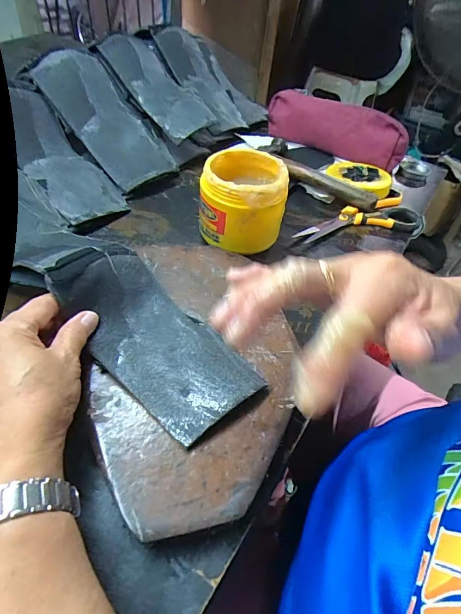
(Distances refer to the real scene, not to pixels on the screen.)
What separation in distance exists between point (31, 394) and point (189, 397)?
0.339ft

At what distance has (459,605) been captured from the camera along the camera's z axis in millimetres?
132

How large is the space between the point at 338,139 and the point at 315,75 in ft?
3.80

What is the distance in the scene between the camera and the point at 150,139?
19.61 inches

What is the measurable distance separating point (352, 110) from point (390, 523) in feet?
1.80

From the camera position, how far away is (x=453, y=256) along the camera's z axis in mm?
1699

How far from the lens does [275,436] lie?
26.5cm

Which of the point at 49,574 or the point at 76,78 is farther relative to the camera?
the point at 76,78

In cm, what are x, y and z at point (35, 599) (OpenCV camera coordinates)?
(-8.7, 13.1, 16.5)

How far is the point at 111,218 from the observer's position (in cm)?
44.7

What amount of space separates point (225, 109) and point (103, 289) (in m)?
0.44

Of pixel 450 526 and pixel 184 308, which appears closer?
pixel 450 526

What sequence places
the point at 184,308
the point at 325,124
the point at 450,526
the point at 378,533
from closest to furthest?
the point at 450,526 → the point at 378,533 → the point at 184,308 → the point at 325,124

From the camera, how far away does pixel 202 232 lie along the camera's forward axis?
42.0cm

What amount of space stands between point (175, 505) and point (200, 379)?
8.7cm

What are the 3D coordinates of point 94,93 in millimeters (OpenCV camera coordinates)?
(-174, -273, 473)

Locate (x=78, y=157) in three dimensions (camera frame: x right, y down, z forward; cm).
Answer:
(-19.5, -19.1, 47.3)

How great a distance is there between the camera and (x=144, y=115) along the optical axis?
51.7 centimetres

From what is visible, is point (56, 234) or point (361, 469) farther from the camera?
point (56, 234)

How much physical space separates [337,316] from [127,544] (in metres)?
0.19

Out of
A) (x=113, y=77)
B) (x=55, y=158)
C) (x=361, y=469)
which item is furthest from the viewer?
(x=113, y=77)

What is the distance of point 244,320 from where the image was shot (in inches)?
7.28

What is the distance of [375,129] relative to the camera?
0.55 m
